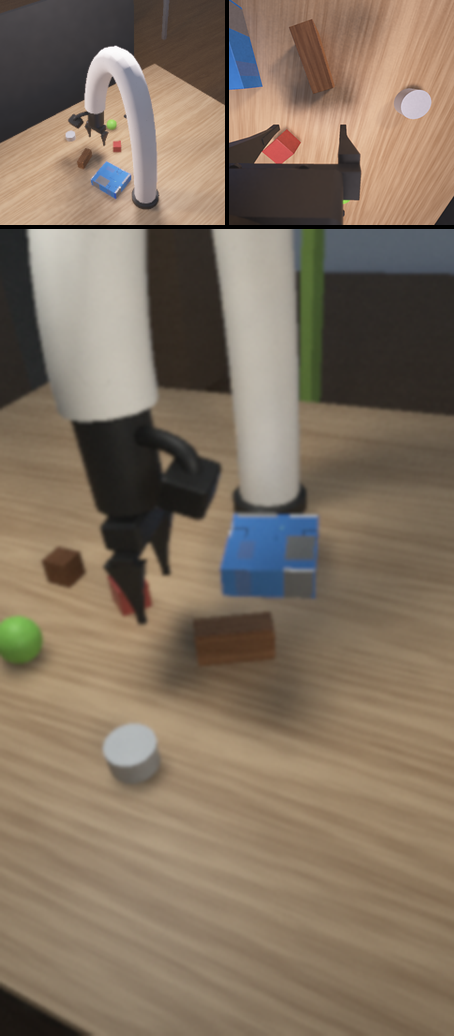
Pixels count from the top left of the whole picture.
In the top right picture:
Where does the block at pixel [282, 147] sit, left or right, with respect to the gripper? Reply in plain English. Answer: To grasp the block at pixel [282, 147], the jaws have to slide left.
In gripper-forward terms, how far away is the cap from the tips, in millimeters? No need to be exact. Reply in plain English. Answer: Only counting the approach direction, the cap is forward of the fingertip plane by 38 mm.
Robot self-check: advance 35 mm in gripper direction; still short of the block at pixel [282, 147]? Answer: no
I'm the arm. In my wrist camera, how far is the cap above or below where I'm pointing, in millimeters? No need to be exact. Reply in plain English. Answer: In the eye-in-hand camera, the up/down gap between the gripper's aim and the cap is 17 mm up.
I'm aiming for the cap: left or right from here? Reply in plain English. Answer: From the hand's current position, the cap is to the right.
